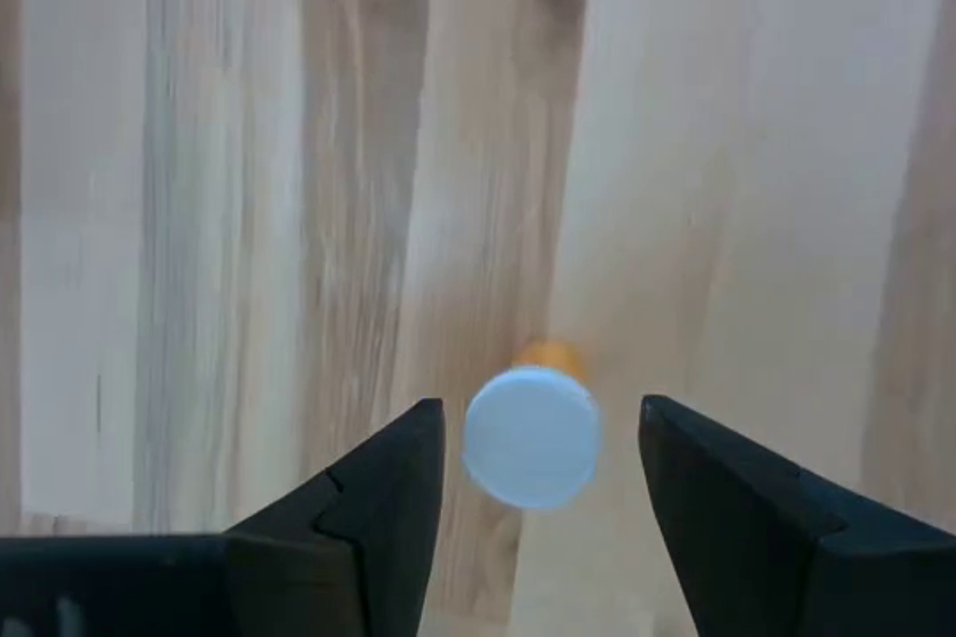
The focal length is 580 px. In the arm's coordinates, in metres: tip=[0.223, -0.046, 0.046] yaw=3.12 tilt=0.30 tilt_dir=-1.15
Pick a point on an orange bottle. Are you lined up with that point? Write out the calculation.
Orange bottle: at (533, 434)
Where the gripper would land: (541, 424)
Error right in the image ≈ -0.001 m
Error up in the image ≈ -0.002 m
Image right, in the arm's axes = (cos(yaw), sin(yaw)) = (cos(3.12), sin(3.12)) = (-1.000, 0.022)
Image up, in the arm's axes = (-sin(yaw), cos(yaw)) = (-0.022, -1.000)
Move = error right * image right + error up * image up = -0.001 * (-1.000, 0.022) + (-0.002) * (-0.022, -1.000) = (0.001, 0.002) m
Target = tip + move = (0.223, -0.046) + (0.001, 0.002) = (0.224, -0.044) m
Length of the move = sqrt(0.001^2 + 0.002^2) = 0.002 m
Lined up (within 0.02 m)? 0.002 < 0.02, so yes
